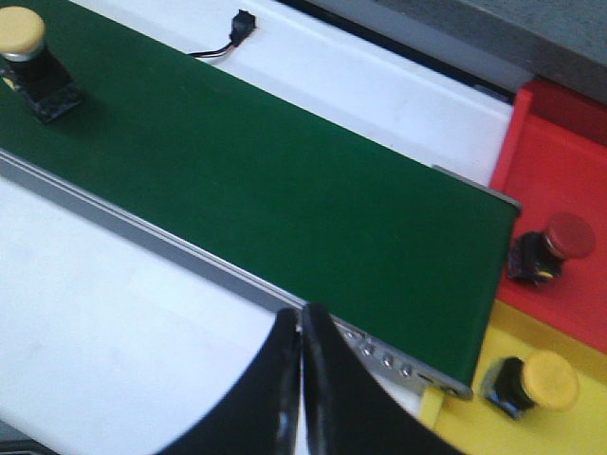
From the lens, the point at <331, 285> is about 13.1in away.
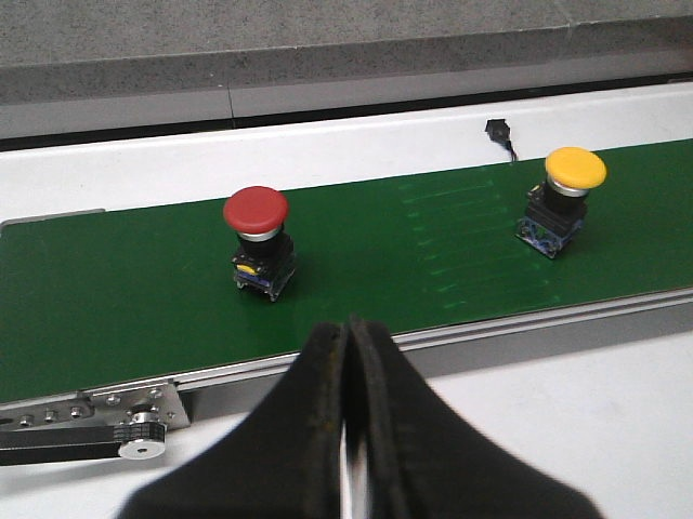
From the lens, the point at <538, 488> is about 2.4in away.
